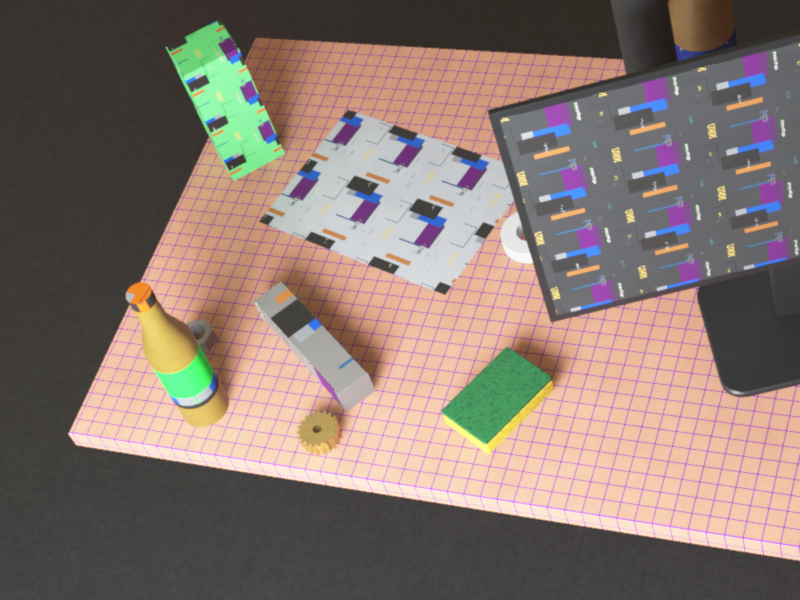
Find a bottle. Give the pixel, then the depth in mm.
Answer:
(178, 360), 2050 mm

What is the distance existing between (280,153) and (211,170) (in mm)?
99

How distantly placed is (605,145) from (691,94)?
100 mm

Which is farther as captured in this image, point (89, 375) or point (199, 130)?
point (199, 130)

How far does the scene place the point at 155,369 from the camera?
6.791 feet

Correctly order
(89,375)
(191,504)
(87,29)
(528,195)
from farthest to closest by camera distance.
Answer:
(87,29) > (89,375) > (191,504) > (528,195)

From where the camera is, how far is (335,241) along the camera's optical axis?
2279 mm

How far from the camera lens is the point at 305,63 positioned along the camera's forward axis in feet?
8.17

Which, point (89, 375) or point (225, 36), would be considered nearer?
point (225, 36)

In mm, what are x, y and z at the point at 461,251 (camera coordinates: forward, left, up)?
(2219, -76, 60)

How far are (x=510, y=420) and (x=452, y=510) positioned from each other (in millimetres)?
718

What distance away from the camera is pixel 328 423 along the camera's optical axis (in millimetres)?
2087

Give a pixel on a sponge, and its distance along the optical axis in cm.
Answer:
(498, 399), 204.2 cm

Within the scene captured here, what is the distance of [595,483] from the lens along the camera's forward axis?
197.4 cm

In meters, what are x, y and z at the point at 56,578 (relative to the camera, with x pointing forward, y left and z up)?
(2.819, 0.541, -0.438)

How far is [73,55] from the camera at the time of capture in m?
3.56

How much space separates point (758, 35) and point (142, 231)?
1.15 meters

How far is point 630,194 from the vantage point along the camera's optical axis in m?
1.83

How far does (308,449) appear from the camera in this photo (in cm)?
208.1
